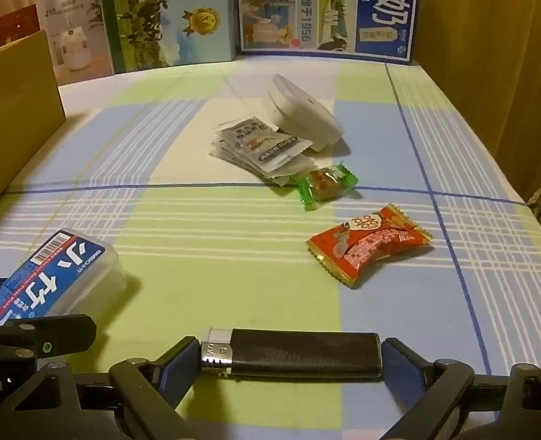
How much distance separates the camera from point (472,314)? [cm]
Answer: About 17.1 cm.
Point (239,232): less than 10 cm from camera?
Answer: Nope.
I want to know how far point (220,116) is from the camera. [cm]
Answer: About 36.8 cm.
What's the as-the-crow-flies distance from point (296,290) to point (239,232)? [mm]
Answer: About 59 mm.
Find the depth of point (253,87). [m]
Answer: About 0.431 m.
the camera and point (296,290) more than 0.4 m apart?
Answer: Nope.
